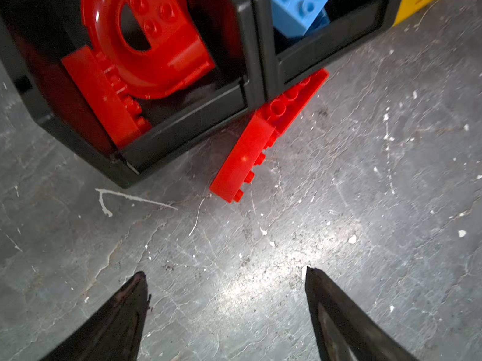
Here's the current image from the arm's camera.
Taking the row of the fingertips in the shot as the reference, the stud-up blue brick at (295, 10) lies above it.
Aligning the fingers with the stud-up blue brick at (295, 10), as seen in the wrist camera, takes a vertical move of 116 millimeters up.
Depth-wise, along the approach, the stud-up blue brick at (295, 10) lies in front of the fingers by 108 millimeters.
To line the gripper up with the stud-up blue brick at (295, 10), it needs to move 47 millimeters to the right.
